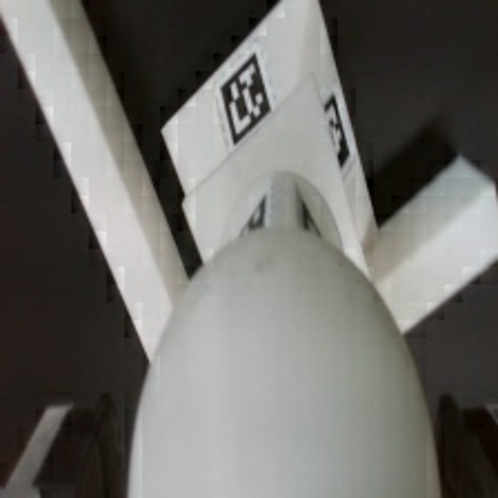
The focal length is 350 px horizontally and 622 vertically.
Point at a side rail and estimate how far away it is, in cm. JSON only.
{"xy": [90, 167], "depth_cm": 16.2}
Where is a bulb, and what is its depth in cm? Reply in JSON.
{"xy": [279, 356], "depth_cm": 5.4}
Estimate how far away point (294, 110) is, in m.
0.123
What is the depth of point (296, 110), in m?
0.123
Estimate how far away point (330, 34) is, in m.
0.179
